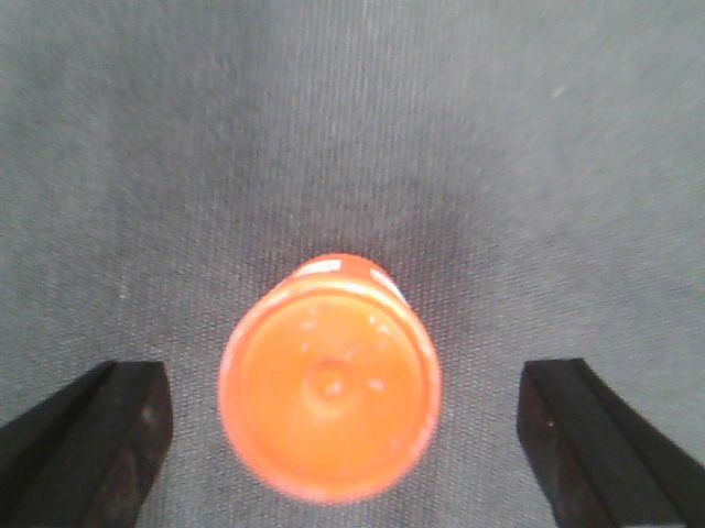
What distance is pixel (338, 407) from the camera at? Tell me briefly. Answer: Estimated at 11.4 cm.
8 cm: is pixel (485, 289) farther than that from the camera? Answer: yes
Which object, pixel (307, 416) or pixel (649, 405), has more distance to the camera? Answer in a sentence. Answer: I think pixel (649, 405).
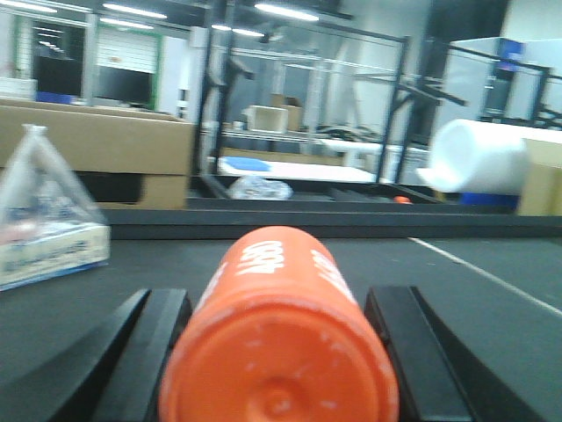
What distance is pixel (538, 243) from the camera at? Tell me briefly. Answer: Estimated at 147.7 cm.
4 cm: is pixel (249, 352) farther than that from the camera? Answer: yes
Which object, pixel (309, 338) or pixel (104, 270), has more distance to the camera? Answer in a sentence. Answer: I think pixel (104, 270).
